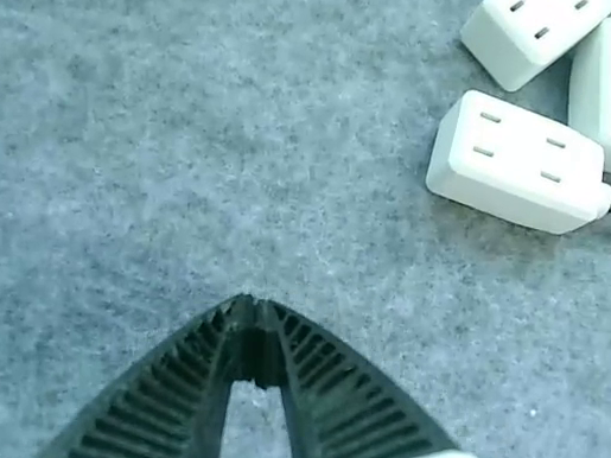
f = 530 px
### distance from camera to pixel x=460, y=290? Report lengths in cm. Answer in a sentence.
Measured from the camera, pixel x=460, y=290 is 19.4 centimetres away.

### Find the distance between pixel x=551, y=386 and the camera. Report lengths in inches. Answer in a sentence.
In this image, the depth of pixel x=551, y=386 is roughly 7.5 inches.

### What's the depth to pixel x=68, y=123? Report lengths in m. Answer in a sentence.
Pixel x=68, y=123 is at a depth of 0.184 metres.

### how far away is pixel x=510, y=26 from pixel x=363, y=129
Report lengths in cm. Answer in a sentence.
The distance from pixel x=363, y=129 to pixel x=510, y=26 is 6.8 centimetres.

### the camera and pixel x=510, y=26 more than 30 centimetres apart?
nope

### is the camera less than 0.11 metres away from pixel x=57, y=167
nope

